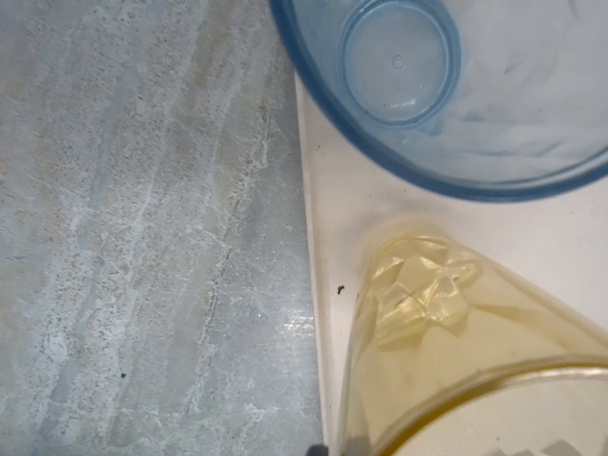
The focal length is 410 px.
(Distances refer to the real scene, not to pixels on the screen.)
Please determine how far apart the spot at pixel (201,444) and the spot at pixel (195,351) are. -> ~5.6cm
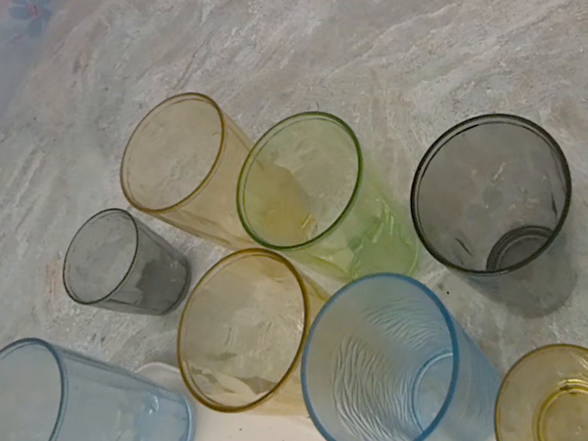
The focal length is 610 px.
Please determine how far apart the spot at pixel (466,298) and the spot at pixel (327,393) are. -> ~15.0cm
